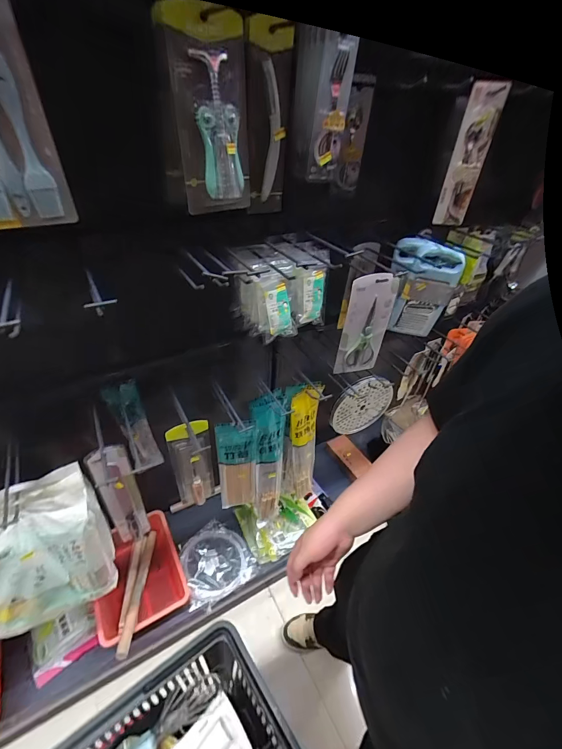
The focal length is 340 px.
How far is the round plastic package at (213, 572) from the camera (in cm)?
124.1
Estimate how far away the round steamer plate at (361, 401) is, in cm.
107.6
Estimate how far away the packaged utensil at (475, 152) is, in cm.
69.9
